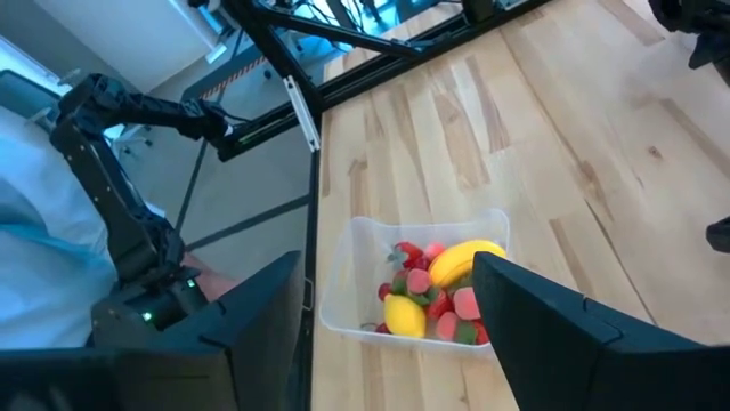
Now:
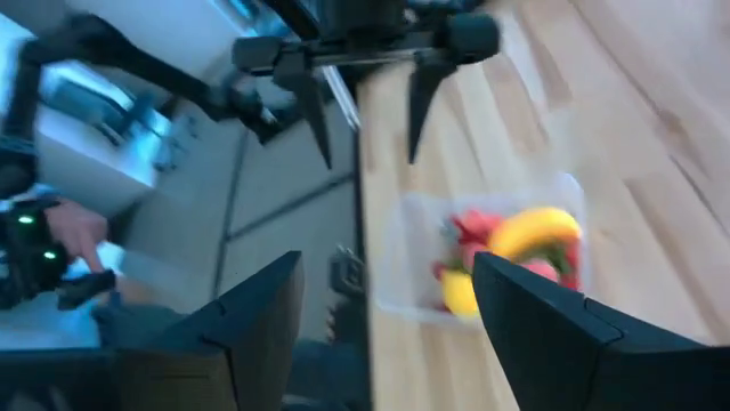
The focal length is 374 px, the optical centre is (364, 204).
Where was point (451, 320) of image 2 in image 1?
[391, 340]
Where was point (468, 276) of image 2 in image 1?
[409, 299]
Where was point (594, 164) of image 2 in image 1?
[525, 204]
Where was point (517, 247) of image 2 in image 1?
[453, 275]
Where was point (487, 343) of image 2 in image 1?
[422, 363]
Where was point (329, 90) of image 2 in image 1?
[293, 114]
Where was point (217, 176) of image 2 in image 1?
[170, 188]
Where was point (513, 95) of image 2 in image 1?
[461, 135]
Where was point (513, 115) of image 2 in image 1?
[460, 154]
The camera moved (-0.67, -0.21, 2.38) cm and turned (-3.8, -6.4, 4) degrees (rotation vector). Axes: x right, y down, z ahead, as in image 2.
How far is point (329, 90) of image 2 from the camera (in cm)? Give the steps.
Match in image 1: (293, 114)
Lens distortion: small
With the camera's turn undone = (293, 114) rotated by (3.8, 6.4, -4) degrees = (328, 93)
Parallax in y = 93 - 90 = 3 px, too small to triangulate
Depth by eye ≈ 78.4 cm
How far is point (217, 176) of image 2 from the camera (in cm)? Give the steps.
Match in image 1: (170, 188)
Lens distortion: small
With the camera's turn undone = (170, 188) rotated by (3.8, 6.4, -4) degrees = (218, 176)
Parallax in x = 218 - 217 = 1 px, too small to triangulate
Depth by eye ≈ 299.5 cm
